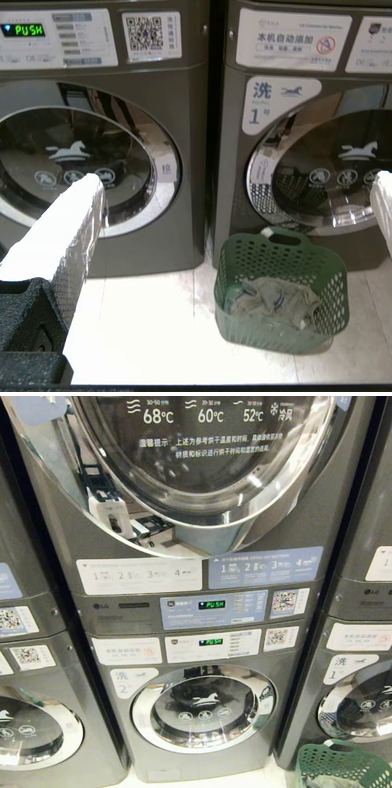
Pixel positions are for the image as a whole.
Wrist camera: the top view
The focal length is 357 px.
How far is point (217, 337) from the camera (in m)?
1.215
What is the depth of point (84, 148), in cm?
85.9
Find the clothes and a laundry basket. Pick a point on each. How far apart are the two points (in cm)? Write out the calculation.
Clothes: pixel (270, 302), depth: about 120.3 cm
Laundry basket: pixel (281, 256), depth: about 116.5 cm
Offset across the image: about 16.8 cm
Depth offset = 120.3 - 116.5 = 3.8 cm
Straight-line distance = sqrt(offset across the image^2 + depth offset^2) = sqrt(16.8^2 + 3.8^2) = 17.2 cm
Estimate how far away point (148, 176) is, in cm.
95.7
